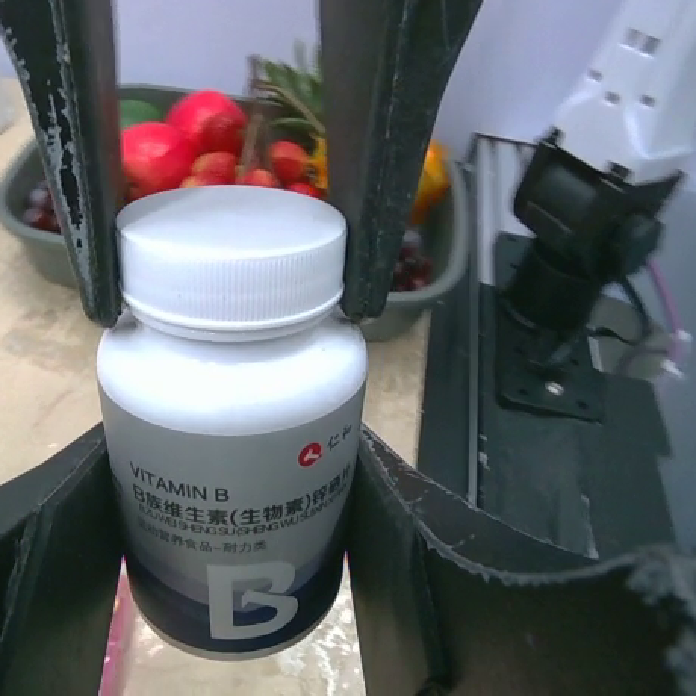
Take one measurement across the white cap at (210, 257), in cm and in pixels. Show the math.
Physical span ≈ 3.5 cm
Edge pixels: (120, 257), (344, 257)
Span in pixels = 344 − 120 = 224 px
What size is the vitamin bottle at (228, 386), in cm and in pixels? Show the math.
Physical span ≈ 9.3 cm
Edge pixels: (198, 654), (252, 186)
Span in pixels = √((252 − 198)² + (654 − 186)²) = 471 px
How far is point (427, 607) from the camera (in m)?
0.070
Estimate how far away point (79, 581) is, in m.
0.102
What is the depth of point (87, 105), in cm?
7.8
